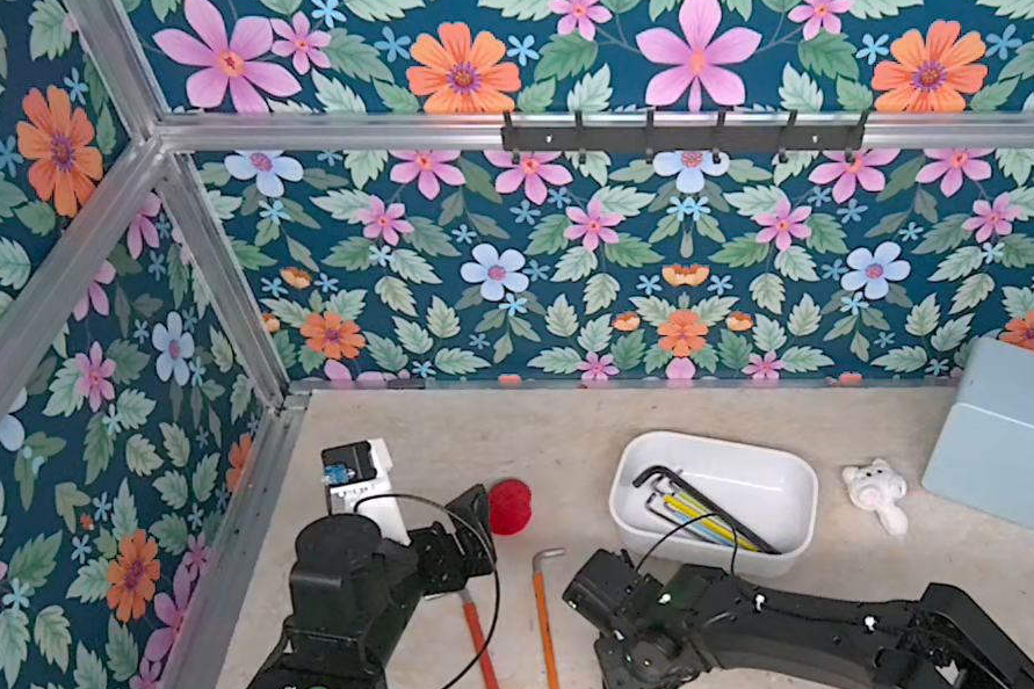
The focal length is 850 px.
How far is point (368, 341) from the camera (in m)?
1.204
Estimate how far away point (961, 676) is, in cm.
57.8
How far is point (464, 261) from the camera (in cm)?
111.0
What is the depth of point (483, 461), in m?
1.150
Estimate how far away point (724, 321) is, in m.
1.187
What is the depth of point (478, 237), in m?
1.079
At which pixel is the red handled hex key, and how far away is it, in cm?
(486, 659), 95.4 cm
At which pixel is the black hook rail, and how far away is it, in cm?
(576, 136), 93.9 cm
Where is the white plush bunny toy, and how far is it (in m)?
(875, 488), 1.063 m
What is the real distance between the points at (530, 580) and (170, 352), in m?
0.514
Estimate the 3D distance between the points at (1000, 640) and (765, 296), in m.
0.689
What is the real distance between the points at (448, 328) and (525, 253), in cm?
17.4
